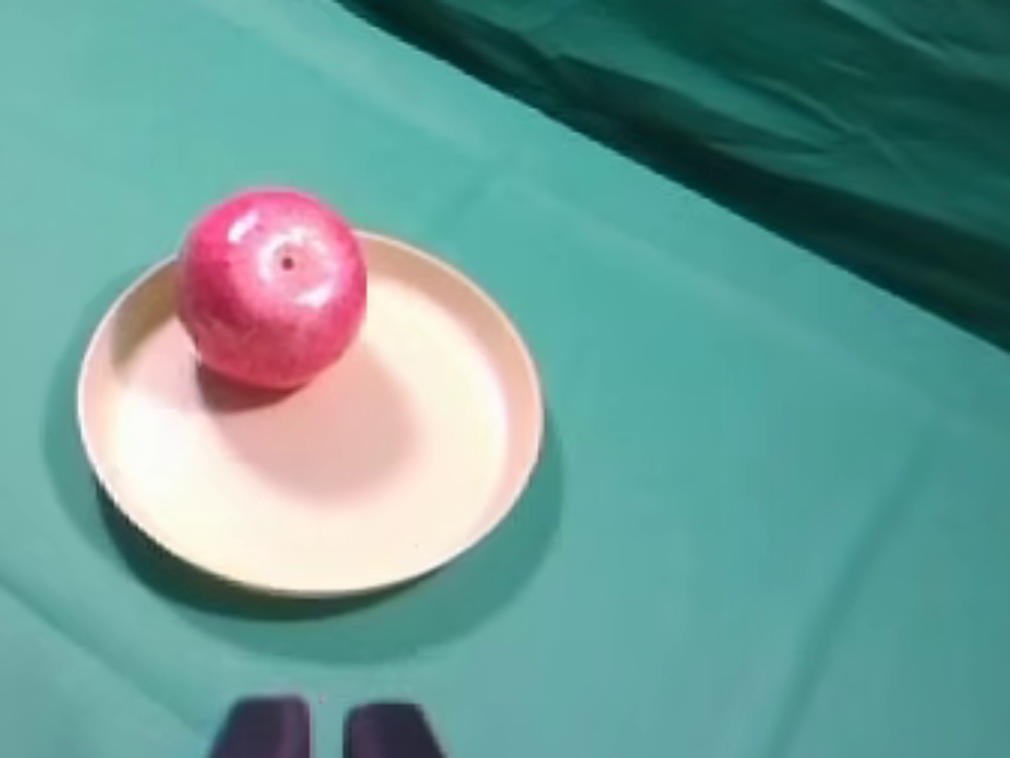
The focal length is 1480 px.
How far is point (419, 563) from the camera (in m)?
0.547
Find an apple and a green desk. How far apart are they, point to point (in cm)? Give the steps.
Apple: pixel (272, 284), depth: about 54.3 cm
Green desk: pixel (861, 597), depth: about 56.2 cm
Difference in the image plane: about 25.0 cm
Depth difference = 56.2 - 54.3 = 1.9 cm
Straight-line distance = sqrt(difference in the image plane^2 + depth difference^2) = sqrt(25.0^2 + 1.9^2) = 25.1 cm
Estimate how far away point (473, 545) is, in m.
0.568
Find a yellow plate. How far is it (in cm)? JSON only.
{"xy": [398, 494], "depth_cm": 57.6}
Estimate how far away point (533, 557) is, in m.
0.566
